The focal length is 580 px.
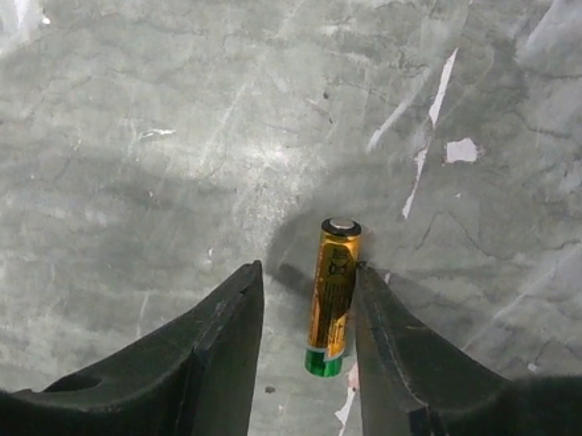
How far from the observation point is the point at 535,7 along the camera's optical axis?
0.120m

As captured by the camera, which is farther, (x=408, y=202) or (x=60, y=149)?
(x=60, y=149)

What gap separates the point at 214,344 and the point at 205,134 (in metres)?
0.074

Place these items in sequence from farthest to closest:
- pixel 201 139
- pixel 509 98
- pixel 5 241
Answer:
pixel 5 241
pixel 201 139
pixel 509 98

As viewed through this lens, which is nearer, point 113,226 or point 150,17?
point 150,17

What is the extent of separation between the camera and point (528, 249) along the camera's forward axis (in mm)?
137

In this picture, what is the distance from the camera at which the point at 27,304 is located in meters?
0.190

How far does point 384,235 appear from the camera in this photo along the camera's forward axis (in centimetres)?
14.7

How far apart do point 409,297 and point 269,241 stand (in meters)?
0.041

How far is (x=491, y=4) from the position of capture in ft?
0.403

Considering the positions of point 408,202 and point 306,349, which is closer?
point 408,202

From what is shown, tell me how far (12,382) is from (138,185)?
0.304 ft

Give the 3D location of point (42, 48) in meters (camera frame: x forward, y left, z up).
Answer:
(0.159, 0.067, 0.046)

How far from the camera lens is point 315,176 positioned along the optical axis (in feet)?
0.484

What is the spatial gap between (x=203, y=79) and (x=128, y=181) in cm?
3.8

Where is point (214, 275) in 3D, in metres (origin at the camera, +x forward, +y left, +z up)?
(0.166, 0.021, -0.016)

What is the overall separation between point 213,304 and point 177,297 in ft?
0.199

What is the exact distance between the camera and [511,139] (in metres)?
0.131

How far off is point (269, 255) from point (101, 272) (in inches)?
2.15

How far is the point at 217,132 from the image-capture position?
5.98 inches

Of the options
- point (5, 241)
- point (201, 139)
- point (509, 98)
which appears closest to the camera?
point (509, 98)

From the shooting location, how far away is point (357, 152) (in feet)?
0.467

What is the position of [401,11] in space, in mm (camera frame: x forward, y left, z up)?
(129, -25, 47)
